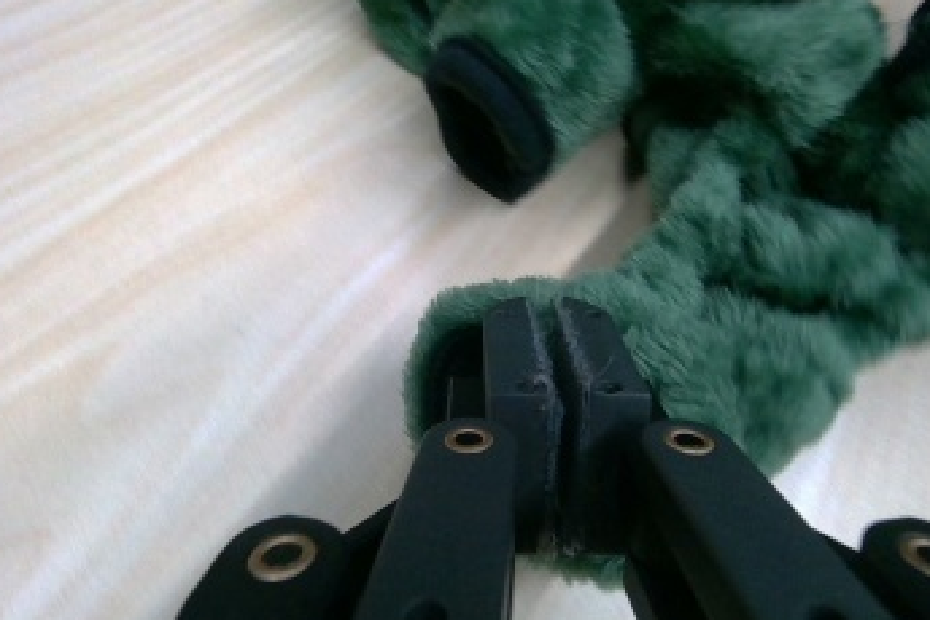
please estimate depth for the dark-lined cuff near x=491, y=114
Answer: About 14.1cm.
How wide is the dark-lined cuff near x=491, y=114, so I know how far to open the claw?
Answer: About 4.1cm.
